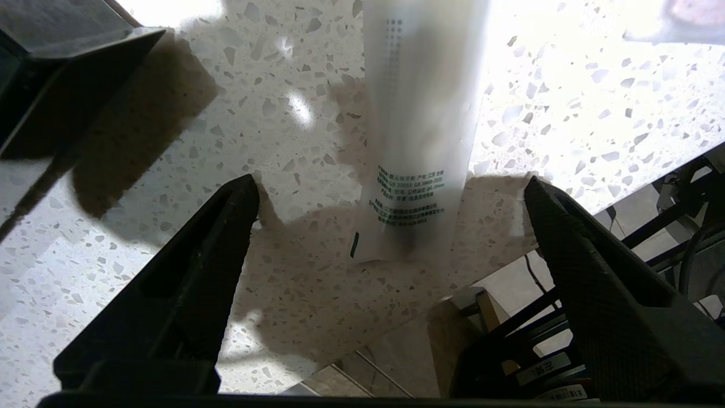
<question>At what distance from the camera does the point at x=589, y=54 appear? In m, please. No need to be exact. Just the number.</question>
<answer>0.11</answer>
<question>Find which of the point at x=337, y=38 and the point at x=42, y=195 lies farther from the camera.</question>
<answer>point at x=42, y=195</answer>
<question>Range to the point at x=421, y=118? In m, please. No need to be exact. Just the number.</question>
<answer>0.10</answer>
